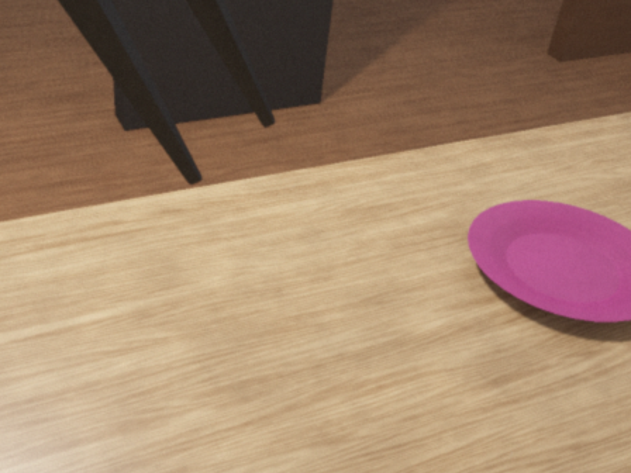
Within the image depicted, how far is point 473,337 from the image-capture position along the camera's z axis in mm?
655

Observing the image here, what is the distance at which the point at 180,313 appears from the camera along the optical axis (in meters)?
0.638

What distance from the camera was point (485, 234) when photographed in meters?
0.756

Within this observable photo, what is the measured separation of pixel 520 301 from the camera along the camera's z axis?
700 millimetres

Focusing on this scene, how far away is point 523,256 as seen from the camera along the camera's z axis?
749 millimetres

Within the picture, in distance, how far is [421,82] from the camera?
2559 millimetres
